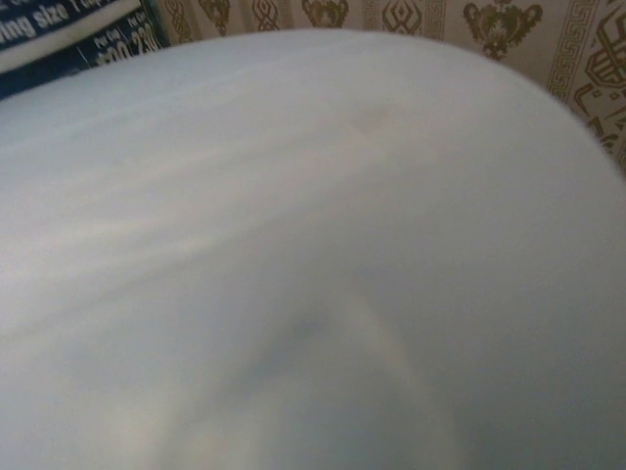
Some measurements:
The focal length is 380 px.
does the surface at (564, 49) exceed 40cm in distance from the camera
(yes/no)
No.
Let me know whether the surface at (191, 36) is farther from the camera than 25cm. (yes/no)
Yes.
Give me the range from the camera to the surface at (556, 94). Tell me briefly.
Somewhere near 25.0cm.
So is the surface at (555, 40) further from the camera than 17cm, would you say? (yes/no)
Yes.
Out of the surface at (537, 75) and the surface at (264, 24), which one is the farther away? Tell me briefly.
The surface at (264, 24) is more distant.
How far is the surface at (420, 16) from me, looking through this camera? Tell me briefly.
Looks like 27.2cm.
